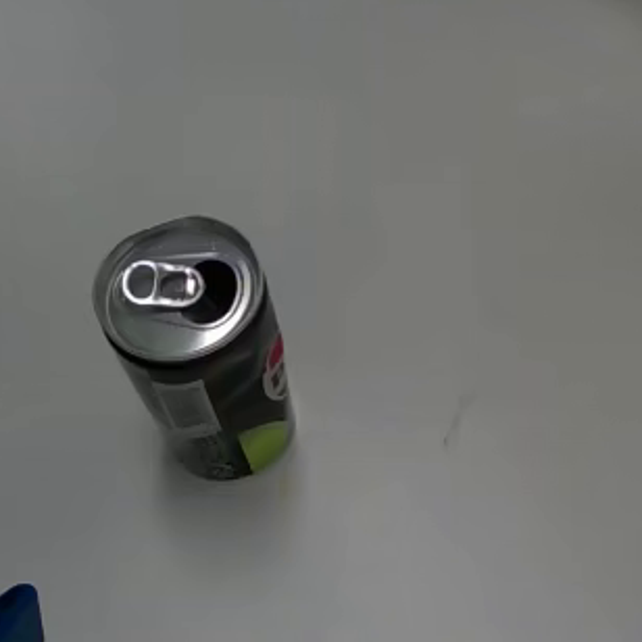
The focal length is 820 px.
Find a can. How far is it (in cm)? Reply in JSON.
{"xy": [203, 359], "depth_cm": 24.2}
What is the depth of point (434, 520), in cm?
31.6
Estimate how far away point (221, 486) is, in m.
0.322
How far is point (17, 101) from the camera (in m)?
0.421
